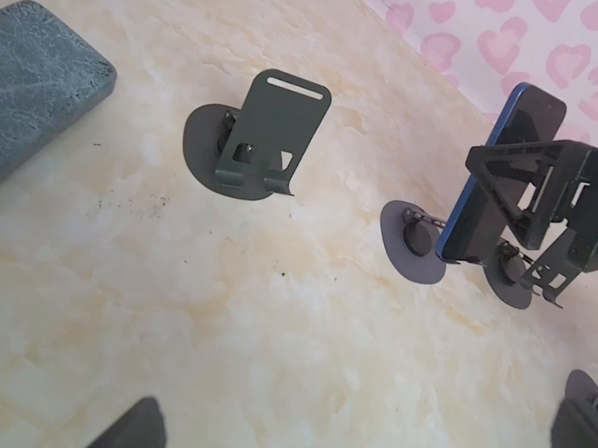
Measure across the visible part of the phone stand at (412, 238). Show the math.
Physical size ≈ 7.3 cm
Edges: (412, 203), (413, 282)
Size in pixels = sqrt((413 - 412)^2 + (282 - 203)^2) = 79 px
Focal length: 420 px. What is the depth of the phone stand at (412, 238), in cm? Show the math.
Distance = focal length * physical size / size in pixels = 420 * 7.3 / 79 = 38.8 cm
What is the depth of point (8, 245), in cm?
22.6
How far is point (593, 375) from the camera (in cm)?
49.5
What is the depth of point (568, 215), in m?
0.254
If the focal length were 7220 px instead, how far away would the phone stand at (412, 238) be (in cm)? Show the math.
Distance = focal length * physical size / size in pixels = 7220 * 7.3 / 79 = 667.2 cm
